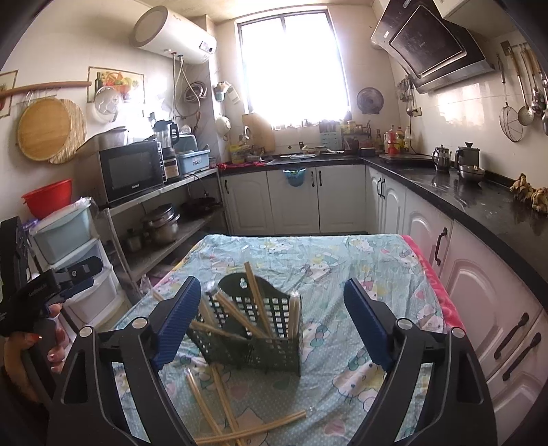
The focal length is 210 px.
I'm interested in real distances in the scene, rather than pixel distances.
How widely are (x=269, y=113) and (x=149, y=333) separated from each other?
2.381 m

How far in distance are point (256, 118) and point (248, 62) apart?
785 mm

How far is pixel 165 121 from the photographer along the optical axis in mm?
1142

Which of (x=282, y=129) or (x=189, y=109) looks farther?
(x=282, y=129)

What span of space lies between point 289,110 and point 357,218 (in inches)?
52.55

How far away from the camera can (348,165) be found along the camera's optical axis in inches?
60.78

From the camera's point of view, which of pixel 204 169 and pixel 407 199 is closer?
pixel 407 199

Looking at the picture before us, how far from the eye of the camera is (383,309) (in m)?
0.082

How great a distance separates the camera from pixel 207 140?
6.293 feet

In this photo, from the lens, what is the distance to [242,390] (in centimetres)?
25.6

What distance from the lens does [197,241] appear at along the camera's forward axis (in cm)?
152.2

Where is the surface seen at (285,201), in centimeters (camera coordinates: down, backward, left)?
(-20.0, -176.6, -10.7)

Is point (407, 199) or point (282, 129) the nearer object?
point (407, 199)

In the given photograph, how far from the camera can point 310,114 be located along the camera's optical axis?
199.6 cm

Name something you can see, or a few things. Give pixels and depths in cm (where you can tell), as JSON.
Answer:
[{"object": "black counter", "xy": [480, 206]}, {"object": "dark green perforated utensil basket", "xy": [253, 329], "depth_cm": 25.3}, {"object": "light green cartoon-print cloth", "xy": [343, 261], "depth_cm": 55.6}]

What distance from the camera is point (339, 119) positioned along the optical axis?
6.227ft

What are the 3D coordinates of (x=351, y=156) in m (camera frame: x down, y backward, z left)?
(-0.599, -1.662, -0.687)

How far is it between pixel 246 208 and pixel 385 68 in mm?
2103
